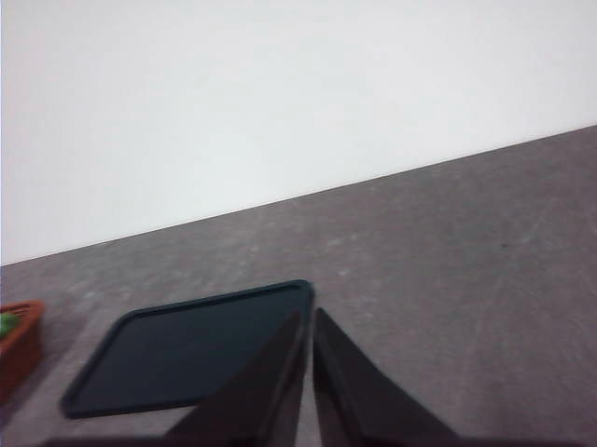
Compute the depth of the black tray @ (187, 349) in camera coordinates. 46.1 centimetres
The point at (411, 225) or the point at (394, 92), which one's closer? the point at (411, 225)
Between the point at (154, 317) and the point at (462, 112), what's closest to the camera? the point at (154, 317)
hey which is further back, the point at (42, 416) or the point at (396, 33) the point at (396, 33)
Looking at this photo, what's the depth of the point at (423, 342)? 37.9 centimetres
